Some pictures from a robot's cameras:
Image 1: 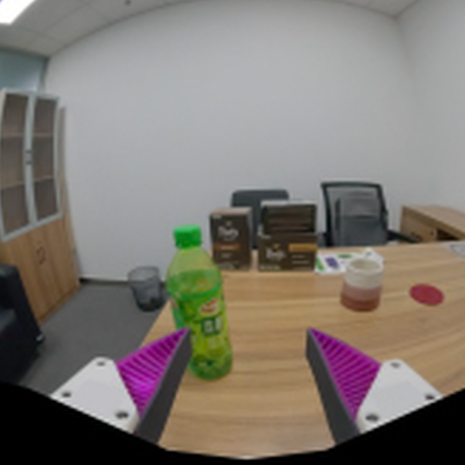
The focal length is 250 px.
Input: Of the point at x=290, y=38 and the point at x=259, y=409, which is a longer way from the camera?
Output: the point at x=290, y=38
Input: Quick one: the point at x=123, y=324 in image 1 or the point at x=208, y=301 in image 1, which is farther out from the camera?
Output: the point at x=123, y=324 in image 1
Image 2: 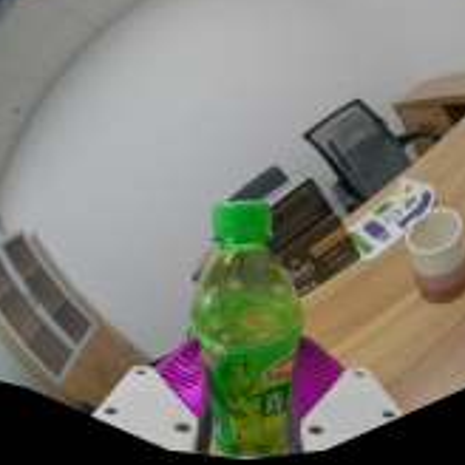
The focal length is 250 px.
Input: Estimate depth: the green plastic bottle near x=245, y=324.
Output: ~91 mm
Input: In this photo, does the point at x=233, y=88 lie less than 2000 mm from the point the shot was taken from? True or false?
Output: true
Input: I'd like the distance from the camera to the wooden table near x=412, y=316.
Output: ~218 mm
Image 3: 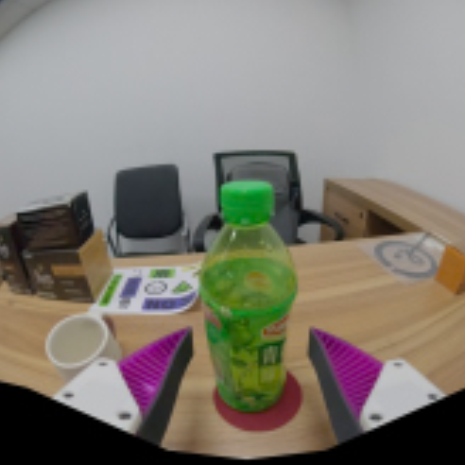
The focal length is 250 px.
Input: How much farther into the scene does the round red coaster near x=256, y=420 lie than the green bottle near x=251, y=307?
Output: ~45 mm
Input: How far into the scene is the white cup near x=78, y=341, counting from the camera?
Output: ~212 mm
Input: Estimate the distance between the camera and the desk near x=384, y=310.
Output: ~301 mm
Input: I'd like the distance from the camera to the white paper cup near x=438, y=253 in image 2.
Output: ~179 mm
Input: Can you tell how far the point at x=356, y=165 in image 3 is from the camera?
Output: ~1583 mm
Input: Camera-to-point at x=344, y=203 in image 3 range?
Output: ~1045 mm
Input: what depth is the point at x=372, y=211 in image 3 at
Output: ~864 mm
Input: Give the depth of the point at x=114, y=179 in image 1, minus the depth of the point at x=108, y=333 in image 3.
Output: 1703 mm
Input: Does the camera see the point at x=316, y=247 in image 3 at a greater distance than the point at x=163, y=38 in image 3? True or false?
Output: false
